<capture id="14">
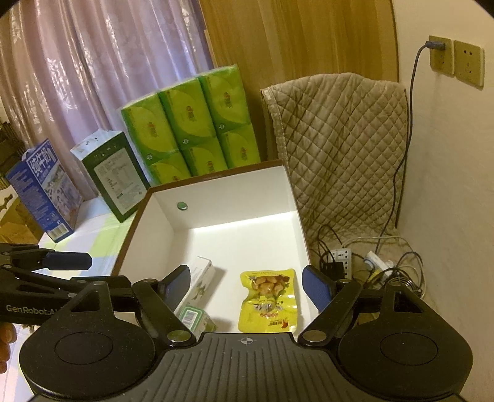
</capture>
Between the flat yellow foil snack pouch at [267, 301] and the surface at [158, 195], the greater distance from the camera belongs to the surface at [158, 195].
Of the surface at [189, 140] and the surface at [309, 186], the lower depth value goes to the surface at [189, 140].
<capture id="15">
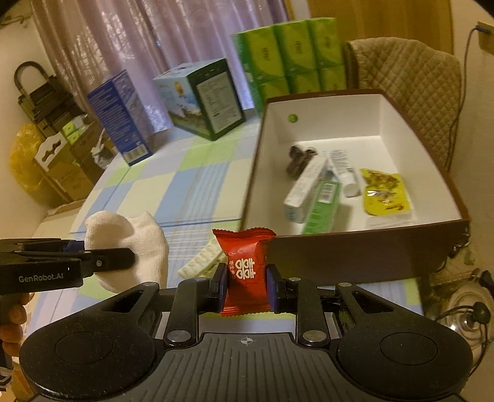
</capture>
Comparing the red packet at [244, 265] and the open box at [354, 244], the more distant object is the open box.
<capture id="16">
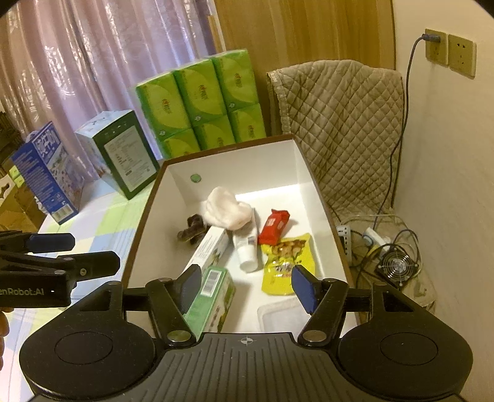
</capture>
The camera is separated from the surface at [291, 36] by 46 cm.
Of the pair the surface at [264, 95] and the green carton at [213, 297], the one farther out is the surface at [264, 95].
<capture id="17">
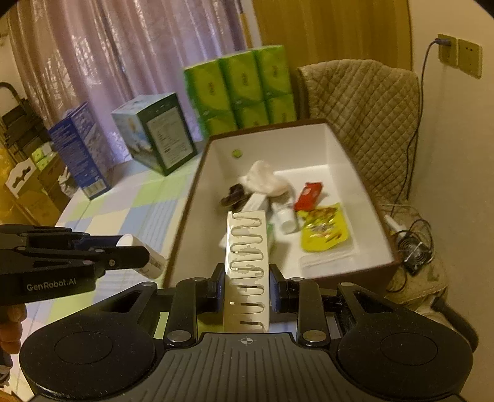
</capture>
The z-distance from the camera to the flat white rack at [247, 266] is 13 cm.
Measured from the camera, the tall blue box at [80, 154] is 54 cm away.
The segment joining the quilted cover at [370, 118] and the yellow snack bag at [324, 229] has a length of 48 cm.
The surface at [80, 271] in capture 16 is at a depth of 12 cm.
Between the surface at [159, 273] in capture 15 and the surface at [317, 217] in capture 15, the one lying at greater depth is the surface at [317, 217] in capture 15.
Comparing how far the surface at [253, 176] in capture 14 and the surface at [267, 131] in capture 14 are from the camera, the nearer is the surface at [253, 176] in capture 14.
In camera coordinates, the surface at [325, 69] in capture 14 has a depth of 48 cm.
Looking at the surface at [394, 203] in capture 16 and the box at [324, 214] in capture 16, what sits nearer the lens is the box at [324, 214] in capture 16.
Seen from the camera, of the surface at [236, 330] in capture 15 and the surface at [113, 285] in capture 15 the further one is the surface at [236, 330] in capture 15.
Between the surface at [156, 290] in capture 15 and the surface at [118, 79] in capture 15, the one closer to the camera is the surface at [156, 290] in capture 15.
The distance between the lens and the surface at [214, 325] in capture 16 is 26 cm.
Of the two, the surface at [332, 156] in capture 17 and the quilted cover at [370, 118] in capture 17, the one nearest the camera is the surface at [332, 156] in capture 17.
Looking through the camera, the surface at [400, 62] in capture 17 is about 51 cm away.
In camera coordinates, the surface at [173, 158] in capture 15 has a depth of 62 cm.
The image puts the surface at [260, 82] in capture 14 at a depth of 50 cm.
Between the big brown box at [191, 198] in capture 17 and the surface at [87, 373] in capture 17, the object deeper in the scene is the big brown box at [191, 198] in capture 17.
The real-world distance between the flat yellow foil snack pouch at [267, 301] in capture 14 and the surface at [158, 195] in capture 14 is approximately 27 cm.
